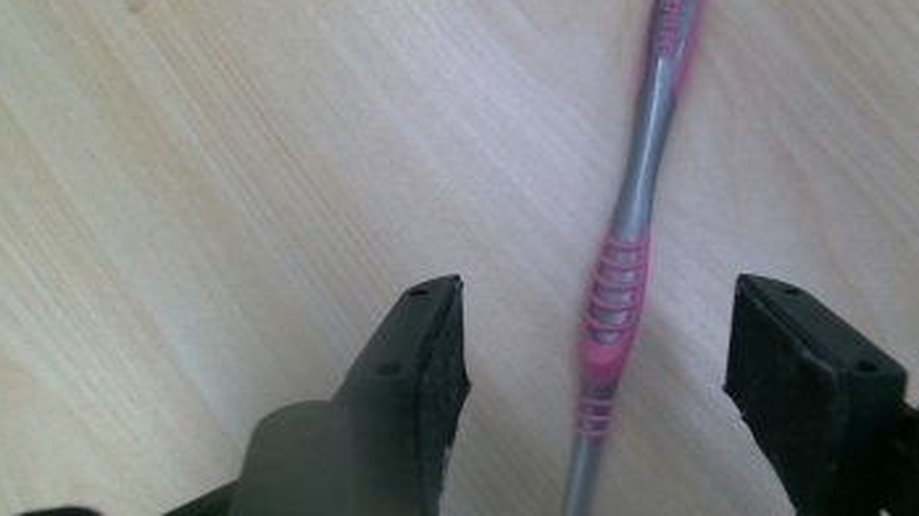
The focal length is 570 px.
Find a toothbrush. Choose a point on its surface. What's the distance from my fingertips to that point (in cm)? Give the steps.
Where the fingertips would meet: at (592, 317), depth ~ 11.2 cm
Toothbrush: at (628, 269), depth ~ 13.2 cm
Ahead = object depth - fingertip depth = 13.2 - 11.2 = 2.0 cm
Right of the fingertips ~ 1.0 cm
Down from the fingertips ~ -1.0 cm
Distance = sqrt(ahead**2 + right**2 + down**2) = sqrt(2.0**2 + 1.0**2 + (-1.0)**2) = 2.4 cm
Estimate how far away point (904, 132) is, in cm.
14.7
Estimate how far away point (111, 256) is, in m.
0.14
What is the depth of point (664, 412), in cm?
13.9
